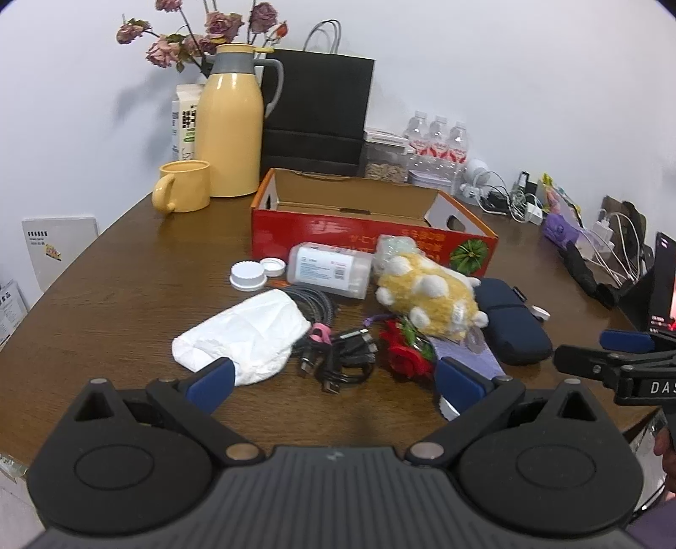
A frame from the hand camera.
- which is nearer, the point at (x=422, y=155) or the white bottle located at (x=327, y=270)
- the white bottle located at (x=327, y=270)
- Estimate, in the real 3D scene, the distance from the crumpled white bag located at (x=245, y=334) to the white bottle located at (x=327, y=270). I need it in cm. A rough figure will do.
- 11 cm
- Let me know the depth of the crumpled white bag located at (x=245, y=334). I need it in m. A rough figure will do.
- 0.25 m
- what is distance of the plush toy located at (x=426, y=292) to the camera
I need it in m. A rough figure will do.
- 0.24 m
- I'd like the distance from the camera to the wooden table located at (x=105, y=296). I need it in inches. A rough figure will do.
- 11 in
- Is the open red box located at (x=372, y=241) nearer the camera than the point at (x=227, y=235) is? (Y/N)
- Y
